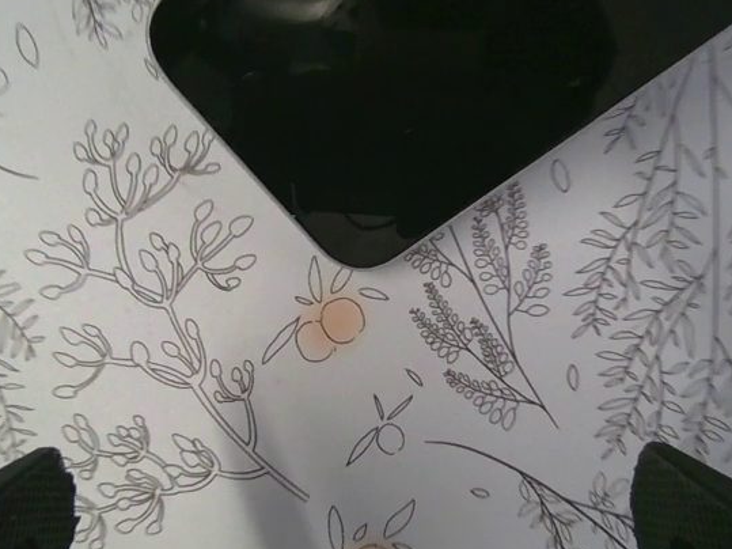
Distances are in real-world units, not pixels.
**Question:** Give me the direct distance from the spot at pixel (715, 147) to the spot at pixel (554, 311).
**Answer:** 0.055 metres.

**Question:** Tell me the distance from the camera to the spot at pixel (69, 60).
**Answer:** 0.139 metres.

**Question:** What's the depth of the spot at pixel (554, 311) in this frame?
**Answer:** 0.137 metres.

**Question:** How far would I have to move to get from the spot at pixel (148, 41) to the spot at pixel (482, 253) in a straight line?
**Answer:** 0.095 metres.

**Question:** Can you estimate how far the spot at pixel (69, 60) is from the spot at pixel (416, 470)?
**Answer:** 0.128 metres.

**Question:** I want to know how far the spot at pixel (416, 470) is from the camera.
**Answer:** 0.133 metres.

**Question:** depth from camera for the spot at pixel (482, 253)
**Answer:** 0.138 metres.

